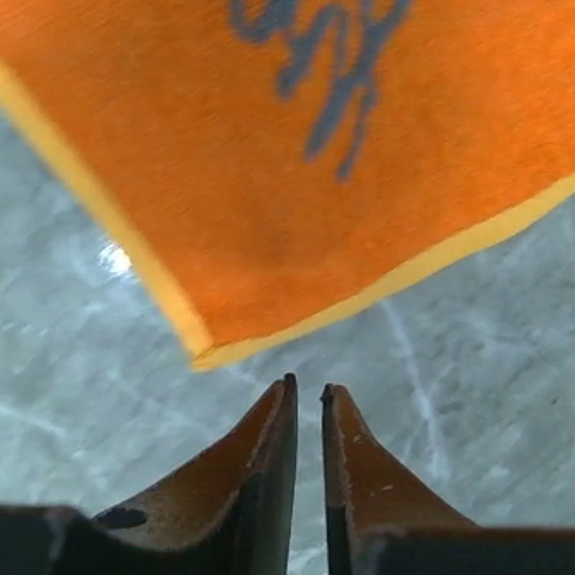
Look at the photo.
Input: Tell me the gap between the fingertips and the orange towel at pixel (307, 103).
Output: roughly 2.7 in
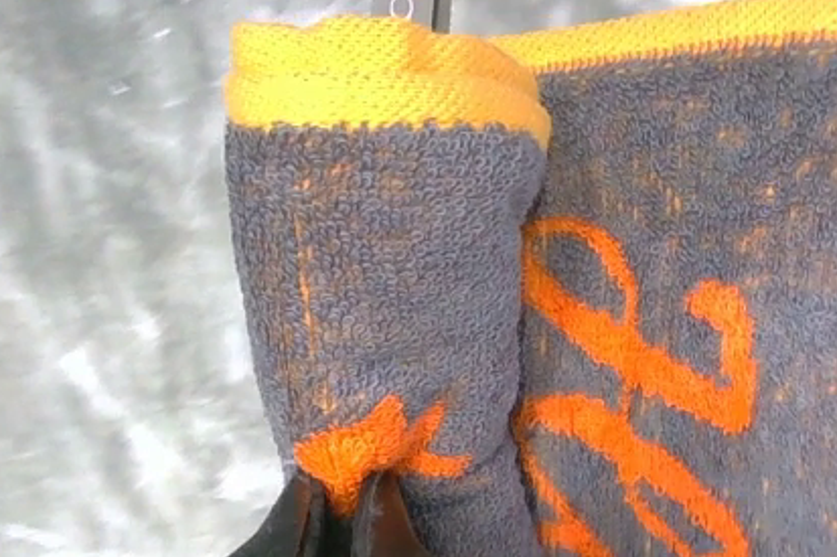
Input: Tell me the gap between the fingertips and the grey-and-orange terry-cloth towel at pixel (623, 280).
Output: roughly 2.5 in
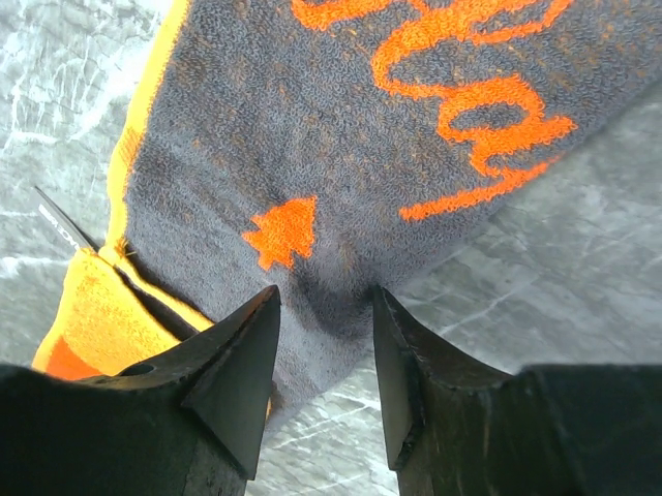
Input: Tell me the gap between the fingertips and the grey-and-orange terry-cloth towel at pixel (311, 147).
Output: roughly 2.1 in
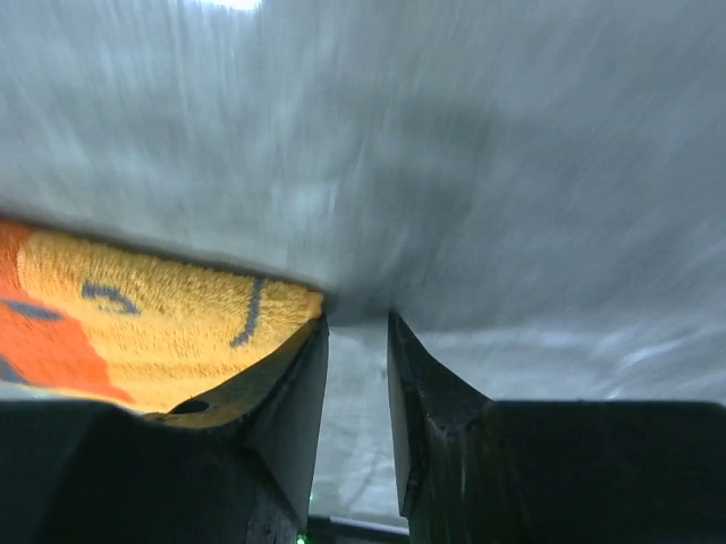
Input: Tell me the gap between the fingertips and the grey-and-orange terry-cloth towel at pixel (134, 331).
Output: roughly 3.0 in
